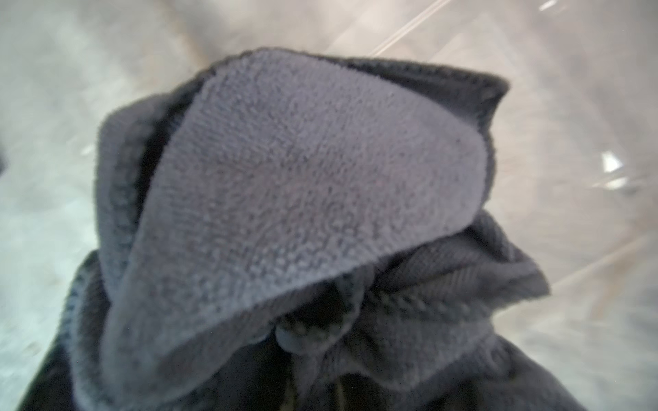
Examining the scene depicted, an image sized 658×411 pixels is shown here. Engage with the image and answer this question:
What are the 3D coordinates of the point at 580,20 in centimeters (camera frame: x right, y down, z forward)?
(8.8, -5.6, 7.6)

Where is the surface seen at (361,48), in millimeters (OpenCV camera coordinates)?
(17, -52, 83)

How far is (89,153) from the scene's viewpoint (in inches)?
3.94

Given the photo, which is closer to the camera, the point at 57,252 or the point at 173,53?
the point at 173,53

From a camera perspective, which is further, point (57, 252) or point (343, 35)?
point (57, 252)

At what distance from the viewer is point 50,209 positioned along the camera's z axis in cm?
10.7

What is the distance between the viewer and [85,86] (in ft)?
0.311

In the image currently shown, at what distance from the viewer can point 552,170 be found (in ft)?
0.283

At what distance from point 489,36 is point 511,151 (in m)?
0.039

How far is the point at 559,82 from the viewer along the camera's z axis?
0.080 m

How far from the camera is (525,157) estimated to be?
0.283ft

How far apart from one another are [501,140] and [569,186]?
31 millimetres

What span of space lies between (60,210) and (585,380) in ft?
0.816

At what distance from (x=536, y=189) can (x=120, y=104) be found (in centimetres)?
16.9

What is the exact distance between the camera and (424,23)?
8.0 centimetres

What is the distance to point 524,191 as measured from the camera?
0.291 feet

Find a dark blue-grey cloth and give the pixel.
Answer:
(303,185)
